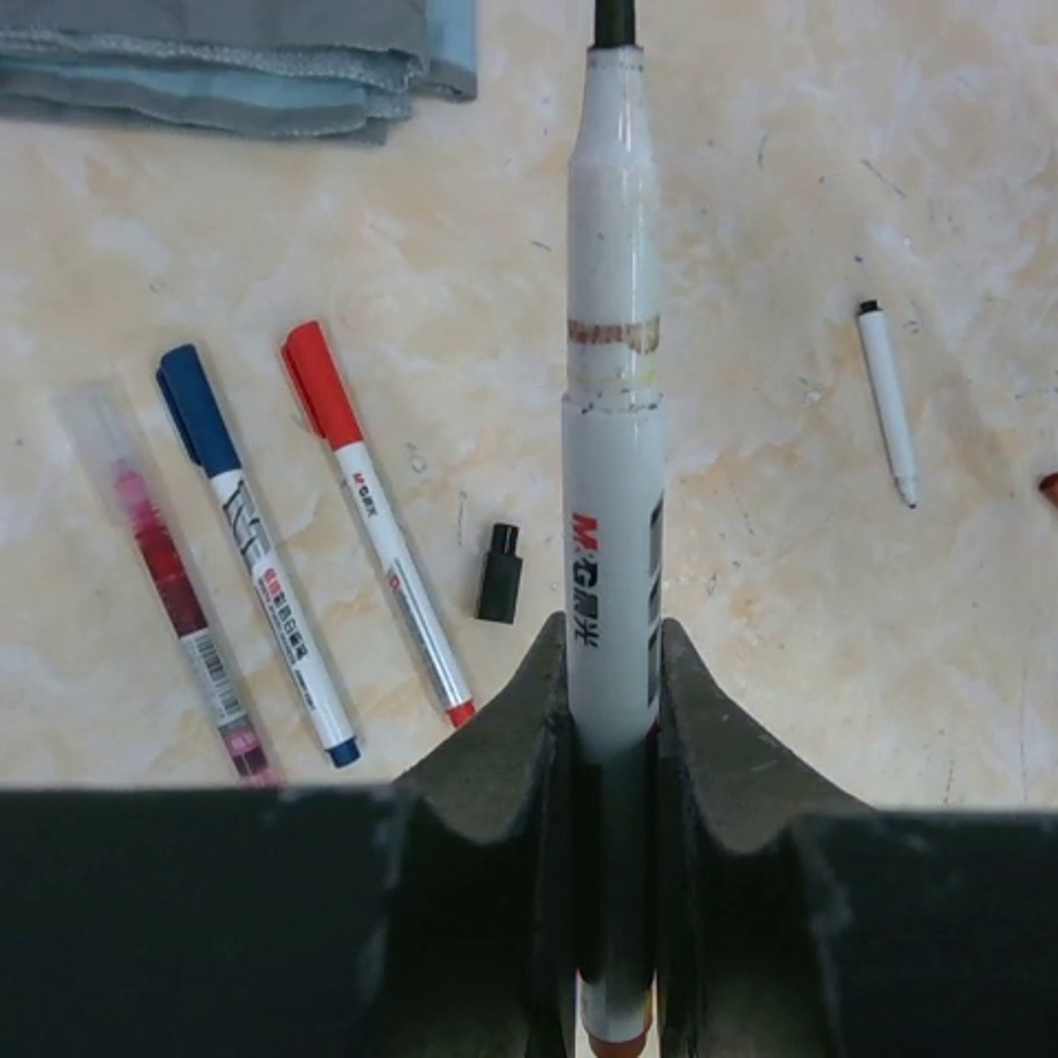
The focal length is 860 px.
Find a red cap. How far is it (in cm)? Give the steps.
Pixel: (307, 358)
Edges: (295, 326), (341, 445)
Size in pixels = sqrt((341 - 295)^2 + (445 - 326)^2) = 128 px
True size: about 4.1 cm
Depth = focal length * true size / size in pixels = 860 * 4.1 / 128 = 27.5 cm
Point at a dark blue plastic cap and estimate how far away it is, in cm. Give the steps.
Pixel: (190, 397)
Edges: (170, 350), (220, 473)
Size in pixels = sqrt((220 - 170)^2 + (473 - 350)^2) = 133 px
True size: about 4.1 cm
Depth = focal length * true size / size in pixels = 860 * 4.1 / 133 = 26.5 cm
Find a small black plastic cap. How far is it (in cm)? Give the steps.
Pixel: (499, 594)
Edges: (494, 619), (508, 526)
Size in pixels = sqrt((508 - 494)^2 + (619 - 526)^2) = 94 px
True size: about 3.2 cm
Depth = focal length * true size / size in pixels = 860 * 3.2 / 94 = 29.3 cm
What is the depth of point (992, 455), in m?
0.363
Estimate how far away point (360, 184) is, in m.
0.296
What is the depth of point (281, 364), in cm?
28.4
